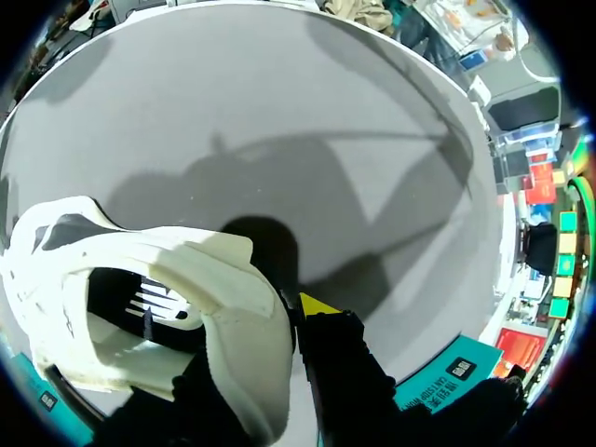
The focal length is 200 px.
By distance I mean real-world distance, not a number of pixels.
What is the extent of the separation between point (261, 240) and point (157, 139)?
4.98 inches

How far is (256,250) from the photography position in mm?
152

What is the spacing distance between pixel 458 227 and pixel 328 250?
25.7 cm

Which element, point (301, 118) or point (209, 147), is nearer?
point (209, 147)

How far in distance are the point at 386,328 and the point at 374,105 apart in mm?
267

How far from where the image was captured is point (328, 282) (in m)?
0.169

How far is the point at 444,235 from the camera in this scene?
0.225 m

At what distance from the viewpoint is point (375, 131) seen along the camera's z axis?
0.189 meters

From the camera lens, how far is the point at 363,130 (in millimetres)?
184

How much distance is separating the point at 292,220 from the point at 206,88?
0.149m

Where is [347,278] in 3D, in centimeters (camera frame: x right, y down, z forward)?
(5.3, 5.3, 17.5)

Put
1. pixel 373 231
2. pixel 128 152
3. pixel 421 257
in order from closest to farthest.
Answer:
pixel 128 152, pixel 373 231, pixel 421 257

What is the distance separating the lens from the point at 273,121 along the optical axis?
0.157 metres

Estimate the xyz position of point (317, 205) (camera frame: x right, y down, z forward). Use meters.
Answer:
(0.022, -0.015, 0.167)

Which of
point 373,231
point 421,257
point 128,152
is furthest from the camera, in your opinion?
point 421,257

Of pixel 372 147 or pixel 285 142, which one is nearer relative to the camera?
pixel 285 142

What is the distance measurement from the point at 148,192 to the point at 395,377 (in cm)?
39.4

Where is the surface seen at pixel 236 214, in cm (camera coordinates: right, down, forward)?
(-4.3, -0.6, 14.8)

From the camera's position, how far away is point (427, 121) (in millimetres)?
225

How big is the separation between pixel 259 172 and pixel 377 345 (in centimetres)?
23.1

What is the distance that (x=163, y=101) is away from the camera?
128mm

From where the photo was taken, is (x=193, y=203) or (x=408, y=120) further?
(x=408, y=120)

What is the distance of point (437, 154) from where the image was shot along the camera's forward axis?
0.741 feet
